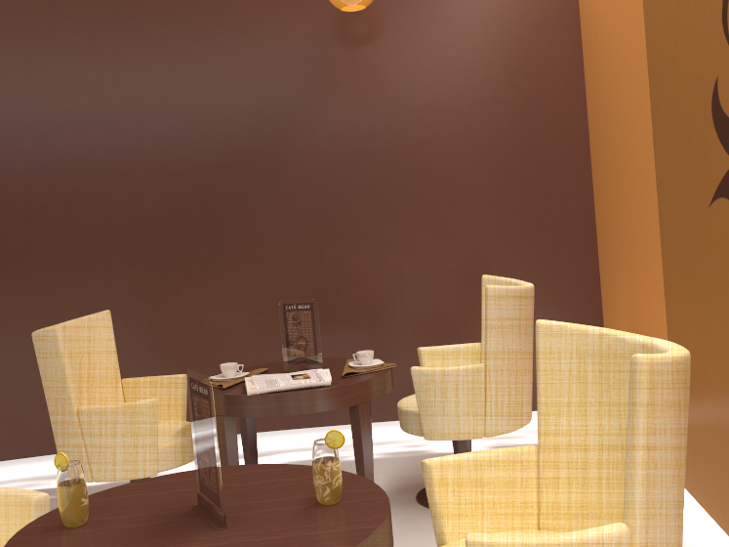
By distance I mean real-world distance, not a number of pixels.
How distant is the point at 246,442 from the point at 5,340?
1911mm

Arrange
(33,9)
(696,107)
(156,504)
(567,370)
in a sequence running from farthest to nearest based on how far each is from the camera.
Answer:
(33,9)
(696,107)
(567,370)
(156,504)

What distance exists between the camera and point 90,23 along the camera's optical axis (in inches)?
204

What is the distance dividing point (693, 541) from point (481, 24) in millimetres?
3176

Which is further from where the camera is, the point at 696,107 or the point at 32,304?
the point at 32,304

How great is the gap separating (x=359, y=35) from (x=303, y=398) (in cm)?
264

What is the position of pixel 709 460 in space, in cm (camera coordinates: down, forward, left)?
(70, 327, -129)

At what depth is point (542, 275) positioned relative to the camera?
5266mm

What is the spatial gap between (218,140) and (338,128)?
2.42 feet

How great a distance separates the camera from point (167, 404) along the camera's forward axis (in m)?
4.20

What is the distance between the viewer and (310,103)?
208 inches

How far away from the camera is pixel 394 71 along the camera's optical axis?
17.2ft

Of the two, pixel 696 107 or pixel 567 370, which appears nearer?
pixel 567 370

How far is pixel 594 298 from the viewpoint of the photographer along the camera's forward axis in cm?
525

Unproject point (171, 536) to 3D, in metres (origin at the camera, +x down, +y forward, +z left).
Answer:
(0.57, 1.89, 0.42)

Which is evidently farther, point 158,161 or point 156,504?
point 158,161

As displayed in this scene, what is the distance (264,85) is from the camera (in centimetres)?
526

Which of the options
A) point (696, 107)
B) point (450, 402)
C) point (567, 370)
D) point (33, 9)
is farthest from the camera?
point (33, 9)

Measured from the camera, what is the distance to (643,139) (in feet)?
12.6

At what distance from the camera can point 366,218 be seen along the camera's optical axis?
5305mm

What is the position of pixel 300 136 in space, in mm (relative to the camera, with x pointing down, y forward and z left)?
(-840, 5282, 395)

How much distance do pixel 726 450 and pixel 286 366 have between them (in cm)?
188

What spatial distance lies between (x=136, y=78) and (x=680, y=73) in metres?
3.29
